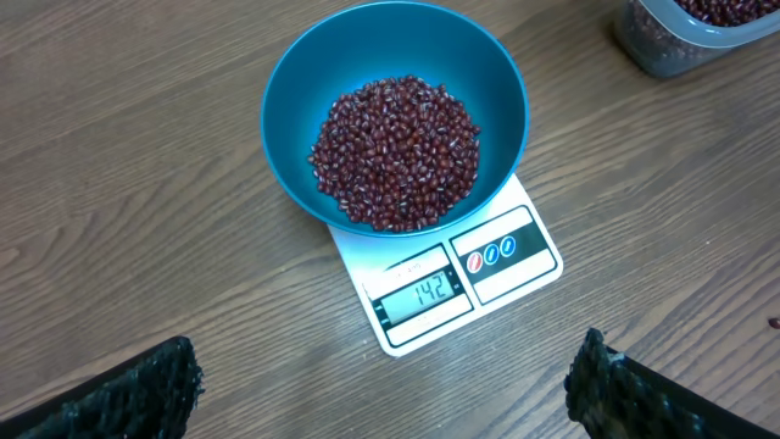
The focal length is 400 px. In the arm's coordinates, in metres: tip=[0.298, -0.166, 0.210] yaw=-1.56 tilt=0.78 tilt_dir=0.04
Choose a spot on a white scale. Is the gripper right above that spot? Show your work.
White scale: pixel (434, 279)
Going straight down, the gripper lands at: (396, 356)
Offset right in the image: about 0.029 m
Offset up in the image: about 0.055 m
Image right, in the arm's axes = (cos(yaw), sin(yaw)) = (cos(-1.56), sin(-1.56)) = (0.011, -1.000)
Image up, in the arm's axes = (-sin(yaw), cos(yaw)) = (1.000, 0.011)
Move = offset right * image right + offset up * image up = 0.029 * (0.011, -1.000) + 0.055 * (1.000, 0.011) = (0.055, -0.028) m
Target = tip + move = (0.298, -0.166) + (0.055, -0.028) = (0.353, -0.194) m
Distance to move = sqrt(0.055^2 + (-0.028)^2) = 0.062 m
Lined up (within 0.02 m)? 0.062 >= 0.02, so no
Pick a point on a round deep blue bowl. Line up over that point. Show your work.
Round deep blue bowl: pixel (388, 38)
Going straight down, the gripper lands at: (396, 356)
Offset right in the image: about -0.007 m
Offset up in the image: about 0.222 m
Image right, in the arm's axes = (cos(yaw), sin(yaw)) = (cos(-1.56), sin(-1.56)) = (0.011, -1.000)
Image up, in the arm's axes = (-sin(yaw), cos(yaw)) = (1.000, 0.011)
Move = offset right * image right + offset up * image up = -0.007 * (0.011, -1.000) + 0.222 * (1.000, 0.011) = (0.222, 0.009) m
Target = tip + move = (0.298, -0.166) + (0.222, 0.009) = (0.520, -0.157) m
Distance to move = sqrt(0.222^2 + 0.009^2) = 0.222 m
Lined up to begin with (within 0.02 m)? 0.222 >= 0.02, so no
